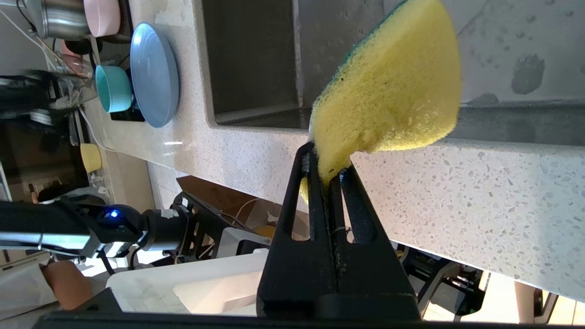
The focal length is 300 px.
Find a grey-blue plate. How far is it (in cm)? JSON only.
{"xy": [153, 64], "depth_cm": 60.1}
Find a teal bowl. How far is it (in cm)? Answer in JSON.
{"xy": [112, 81], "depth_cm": 69.6}
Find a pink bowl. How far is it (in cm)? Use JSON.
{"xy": [106, 21], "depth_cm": 66.3}
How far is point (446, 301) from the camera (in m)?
0.991
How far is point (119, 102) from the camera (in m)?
0.719
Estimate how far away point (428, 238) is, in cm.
26.1
